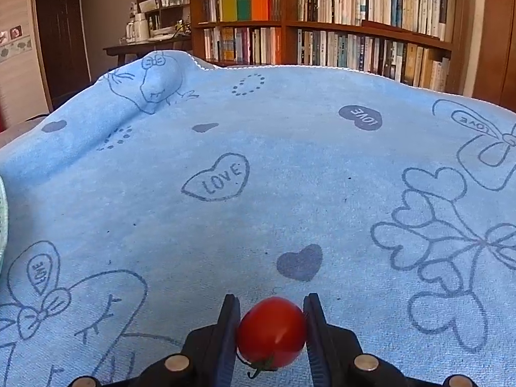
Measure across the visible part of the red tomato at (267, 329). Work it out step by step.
Real size ≈ 2.5 cm
Opposite edges: (253, 306), (289, 365)
Apparent size = √((289 - 253)² + (365 - 306)²) = 69 px
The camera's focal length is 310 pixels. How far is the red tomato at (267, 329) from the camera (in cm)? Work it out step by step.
Distance from the camera = focal length × real size / apparent size = 310 × 2.5 / 69 = 11.2 cm
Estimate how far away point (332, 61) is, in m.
1.286
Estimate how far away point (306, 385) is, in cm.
15.0
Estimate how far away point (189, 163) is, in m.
0.322
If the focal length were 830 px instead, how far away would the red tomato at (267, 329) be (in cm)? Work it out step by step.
Distance from the camera = focal length × real size / apparent size = 830 × 2.5 / 69 = 30.1 cm
